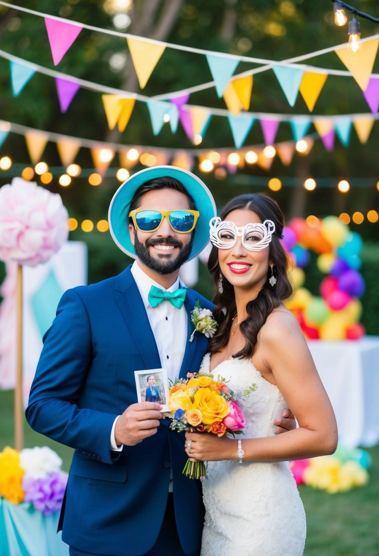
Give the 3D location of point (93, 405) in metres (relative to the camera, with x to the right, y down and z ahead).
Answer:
(-0.37, 0.48, 2.60)

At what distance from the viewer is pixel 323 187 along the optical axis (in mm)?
24795

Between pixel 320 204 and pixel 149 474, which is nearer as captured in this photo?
pixel 149 474

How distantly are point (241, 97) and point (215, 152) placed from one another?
443 centimetres

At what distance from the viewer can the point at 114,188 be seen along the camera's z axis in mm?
16164

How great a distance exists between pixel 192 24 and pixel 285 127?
3.81 meters

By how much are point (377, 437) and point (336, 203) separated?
1793 cm

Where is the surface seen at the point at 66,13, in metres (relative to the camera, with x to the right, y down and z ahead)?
(-2.86, -6.13, 15.93)

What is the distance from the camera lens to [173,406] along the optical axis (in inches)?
89.6

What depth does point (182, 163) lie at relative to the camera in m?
9.46

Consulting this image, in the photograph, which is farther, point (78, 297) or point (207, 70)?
point (207, 70)

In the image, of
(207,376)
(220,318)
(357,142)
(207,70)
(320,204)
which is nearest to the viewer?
(207,376)

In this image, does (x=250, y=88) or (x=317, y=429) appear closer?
(x=317, y=429)

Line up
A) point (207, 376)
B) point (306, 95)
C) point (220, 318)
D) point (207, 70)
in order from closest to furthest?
1. point (207, 376)
2. point (220, 318)
3. point (306, 95)
4. point (207, 70)

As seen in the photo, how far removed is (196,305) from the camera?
2.91 meters

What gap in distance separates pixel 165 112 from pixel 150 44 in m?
1.16

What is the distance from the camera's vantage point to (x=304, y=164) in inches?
852

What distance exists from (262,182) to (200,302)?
15602 millimetres

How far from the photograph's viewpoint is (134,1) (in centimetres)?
1321

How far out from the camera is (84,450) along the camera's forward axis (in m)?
2.51

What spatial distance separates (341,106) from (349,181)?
8.04 ft

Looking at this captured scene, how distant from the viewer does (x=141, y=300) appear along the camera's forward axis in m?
2.72

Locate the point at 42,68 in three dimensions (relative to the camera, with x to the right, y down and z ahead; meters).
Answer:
(-1.01, -1.44, 4.70)
